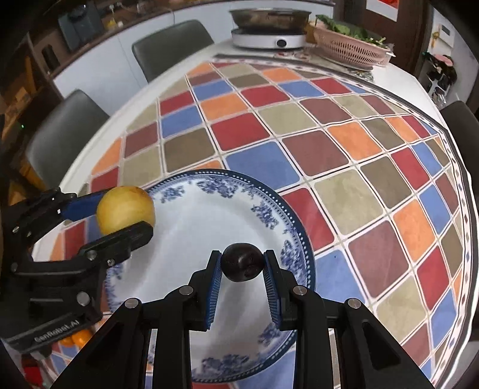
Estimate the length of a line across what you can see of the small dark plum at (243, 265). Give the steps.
Actual size ≈ 2.5 cm
Edges: (243, 242), (243, 282)
Size in pixels = 282 - 242 = 40 px
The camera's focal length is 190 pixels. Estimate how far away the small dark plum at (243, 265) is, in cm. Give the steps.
Depth = focal length · actual size / size in pixels = 190 · 2.5 / 40 = 11.9 cm
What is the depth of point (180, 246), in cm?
17.5
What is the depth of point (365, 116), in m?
0.24
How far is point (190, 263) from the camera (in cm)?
16.7
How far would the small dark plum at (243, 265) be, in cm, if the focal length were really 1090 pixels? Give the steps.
Depth = focal length · actual size / size in pixels = 1090 · 2.5 / 40 = 68.1 cm
